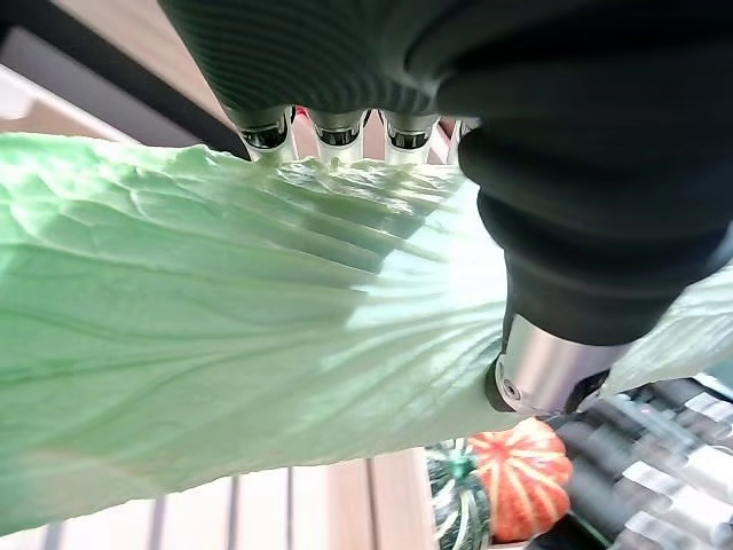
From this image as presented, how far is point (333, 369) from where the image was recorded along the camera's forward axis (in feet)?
0.347

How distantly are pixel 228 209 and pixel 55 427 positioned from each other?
0.070 metres

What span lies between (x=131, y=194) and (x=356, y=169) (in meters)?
0.070

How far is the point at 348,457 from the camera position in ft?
0.376

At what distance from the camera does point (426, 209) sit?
0.127 m

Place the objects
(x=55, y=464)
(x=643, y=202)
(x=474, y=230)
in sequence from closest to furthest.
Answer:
1. (x=643, y=202)
2. (x=55, y=464)
3. (x=474, y=230)

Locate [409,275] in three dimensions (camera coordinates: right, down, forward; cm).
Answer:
(1.1, -0.7, 11.7)

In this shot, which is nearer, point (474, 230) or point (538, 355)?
point (538, 355)

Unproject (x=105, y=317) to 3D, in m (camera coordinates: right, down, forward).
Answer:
(-0.068, 0.005, 0.091)

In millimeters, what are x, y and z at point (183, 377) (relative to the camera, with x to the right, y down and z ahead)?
(-50, 21, 95)

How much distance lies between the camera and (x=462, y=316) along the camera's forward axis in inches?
4.62

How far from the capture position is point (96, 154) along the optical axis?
4.47 inches

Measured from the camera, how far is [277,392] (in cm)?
10.2

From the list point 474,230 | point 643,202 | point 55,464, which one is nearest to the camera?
point 643,202

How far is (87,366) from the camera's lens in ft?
0.288

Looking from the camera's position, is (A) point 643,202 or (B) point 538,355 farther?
(B) point 538,355

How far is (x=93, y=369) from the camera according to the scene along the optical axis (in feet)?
0.289

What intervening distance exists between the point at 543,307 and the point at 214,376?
83 mm

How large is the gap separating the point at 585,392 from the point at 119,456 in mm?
119

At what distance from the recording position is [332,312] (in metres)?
0.107

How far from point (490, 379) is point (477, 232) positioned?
0.168 ft

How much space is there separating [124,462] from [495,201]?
0.106m
